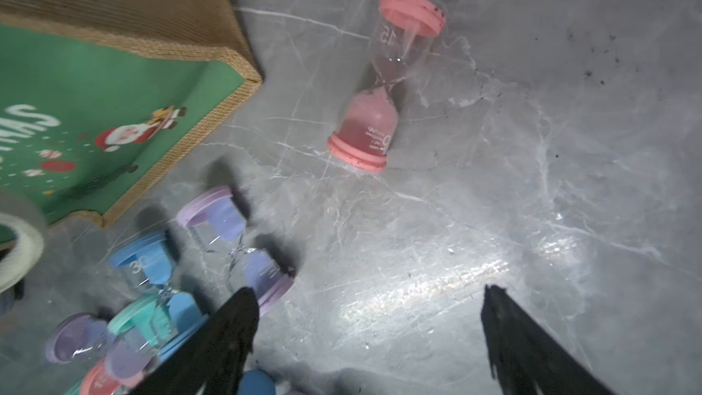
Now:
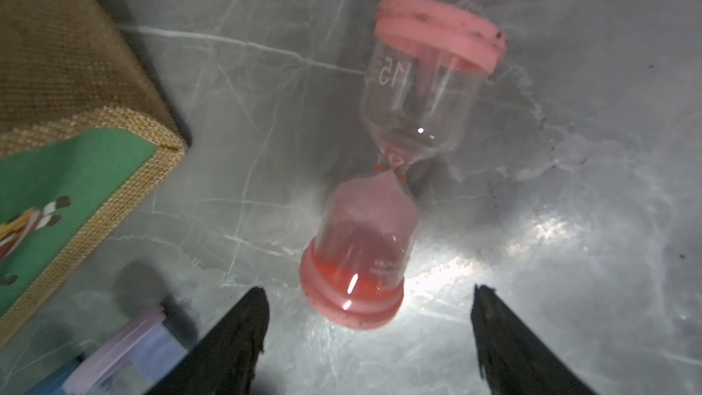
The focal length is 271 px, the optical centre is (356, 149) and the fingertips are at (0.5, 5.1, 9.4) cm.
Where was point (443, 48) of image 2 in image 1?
[410, 15]
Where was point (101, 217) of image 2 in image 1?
[200, 127]
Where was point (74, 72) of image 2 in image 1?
[210, 27]
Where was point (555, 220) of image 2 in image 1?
[483, 132]
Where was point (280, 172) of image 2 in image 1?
[317, 100]
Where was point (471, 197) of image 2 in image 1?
[433, 117]
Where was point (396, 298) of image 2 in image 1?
[381, 161]
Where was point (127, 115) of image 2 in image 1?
[233, 55]
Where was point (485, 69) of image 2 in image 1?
[434, 31]
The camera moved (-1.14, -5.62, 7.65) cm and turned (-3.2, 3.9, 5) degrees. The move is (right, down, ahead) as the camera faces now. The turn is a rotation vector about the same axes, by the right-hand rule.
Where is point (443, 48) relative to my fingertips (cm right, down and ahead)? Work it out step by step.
Match in image 1: (410, 15)
Lens distortion: small
Without the rotation = (410, 15) rotated by (3.2, -3.9, -5) degrees = (380, -6)
Disparity in x = 380 - 443 = -63 px
Pixels from centre = 380 - 356 = 24 px
Depth = (focal length × move right - pixels from centre × move ahead) / disparity = (271 × (-1.14) - 24 × 7.65) / (-63) = (-308.94 - 183.6) / (-63) = -492.54 / (-63) = 7.8 cm
Right of the camera ≈ 2.5 cm
Down from the camera ≈ -2.7 cm
Offset = (right, down, depth) - fingertips = (2.5, -2.7, 7.8) - (0.5, 5.1, 9.4) = (2.0, -7.8, -1.6) cm
If I closed now, would that point be between the fingertips? no
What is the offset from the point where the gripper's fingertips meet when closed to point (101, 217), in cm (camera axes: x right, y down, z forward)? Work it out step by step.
Match in image 1: (200, 127)
Lens distortion: small
Without the rotation = (200, 127) rotated by (3.2, -3.9, -5) degrees = (171, 126)
Disparity in y = 126 - 217 = -91 px
Pixels from centre = 126 - 149 = -23 px
Depth = (focal length × move down - pixels from centre × move ahead) / disparity = (271 × (-5.62) - (-23) × 7.65) / (-91) = (-1523.02 - (-175.95)) / (-91) = -1347.07 / (-91) = 14.8 cm
Right of the camera ≈ -14.0 cm
Down from the camera ≈ 3.4 cm
Offset = (right, down, depth) - fingertips = (-14.0, 3.4, 14.8) - (0.5, 5.1, 9.4) = (-14.5, -1.7, 5.4) cm
If I closed now, would that point be between the fingertips? no
